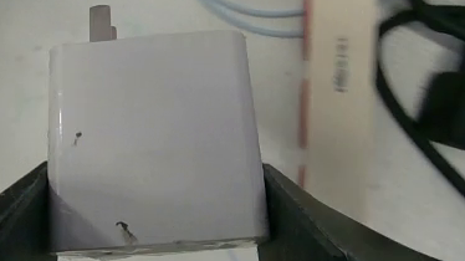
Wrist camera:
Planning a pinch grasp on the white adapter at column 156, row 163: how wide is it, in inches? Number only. 2.0
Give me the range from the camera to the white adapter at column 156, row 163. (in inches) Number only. 4.7
